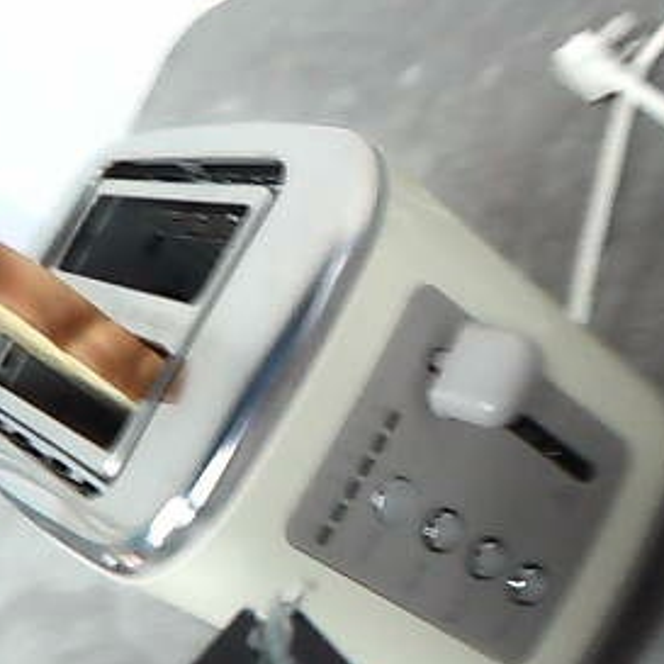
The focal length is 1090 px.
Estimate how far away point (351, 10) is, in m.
0.810
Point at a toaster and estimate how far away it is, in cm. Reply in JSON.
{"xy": [380, 443], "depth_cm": 30.8}
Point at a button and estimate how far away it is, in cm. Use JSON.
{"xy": [446, 529], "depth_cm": 32.6}
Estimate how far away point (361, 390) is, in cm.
30.2
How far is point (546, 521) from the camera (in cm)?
34.5
